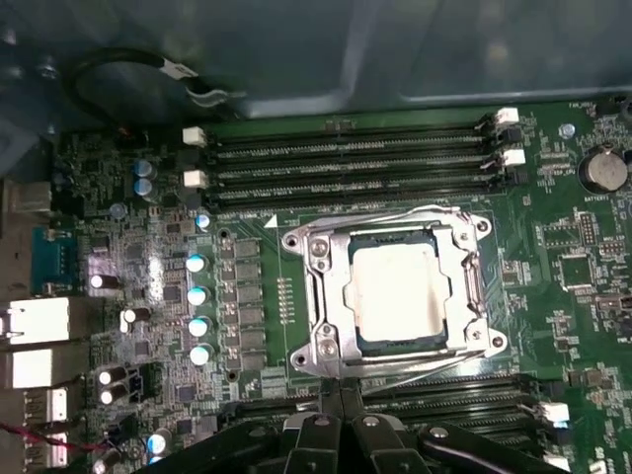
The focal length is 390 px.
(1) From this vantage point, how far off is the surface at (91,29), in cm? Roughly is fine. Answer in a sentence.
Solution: From where the picture was taken, the surface at (91,29) is about 13 cm away.
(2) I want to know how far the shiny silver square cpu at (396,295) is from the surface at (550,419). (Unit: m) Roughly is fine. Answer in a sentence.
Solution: The direct distance between the shiny silver square cpu at (396,295) and the surface at (550,419) works out to 0.08 m.
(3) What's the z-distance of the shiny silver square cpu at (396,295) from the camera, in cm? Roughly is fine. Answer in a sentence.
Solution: In camera coordinates, the shiny silver square cpu at (396,295) has a depth of 18 cm.
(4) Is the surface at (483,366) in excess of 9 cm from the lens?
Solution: Yes.
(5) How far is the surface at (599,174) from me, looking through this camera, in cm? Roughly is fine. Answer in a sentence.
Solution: Seen from the camera, the surface at (599,174) lies at a depth of 20 cm.
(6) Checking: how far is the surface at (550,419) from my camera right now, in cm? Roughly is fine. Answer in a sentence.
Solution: Along the camera's viewing axis, the surface at (550,419) is 17 cm out.
